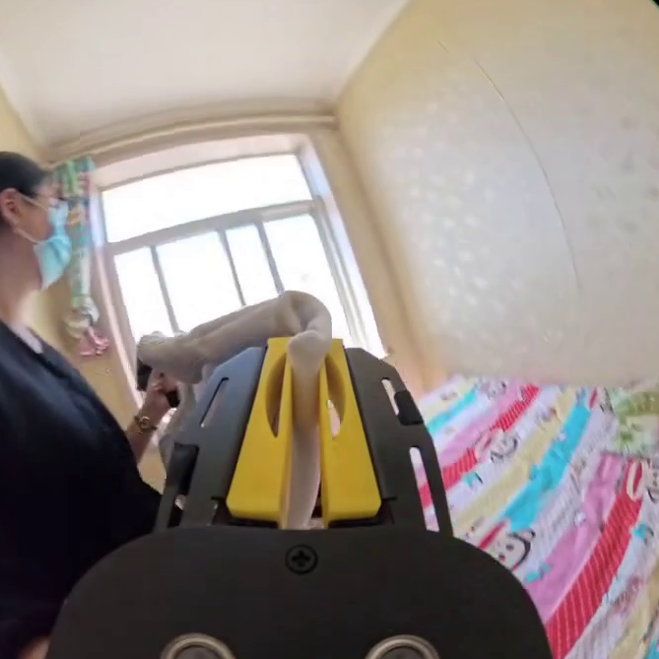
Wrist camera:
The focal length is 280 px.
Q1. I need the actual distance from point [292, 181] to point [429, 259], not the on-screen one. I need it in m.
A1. 1.206 m.

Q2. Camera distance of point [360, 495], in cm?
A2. 6.0 cm.

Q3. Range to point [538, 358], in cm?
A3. 118.6 cm.

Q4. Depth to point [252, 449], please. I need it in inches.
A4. 2.7 in.

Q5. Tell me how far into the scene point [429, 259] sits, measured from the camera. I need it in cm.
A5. 166.4 cm.

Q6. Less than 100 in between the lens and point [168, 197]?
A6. Yes.

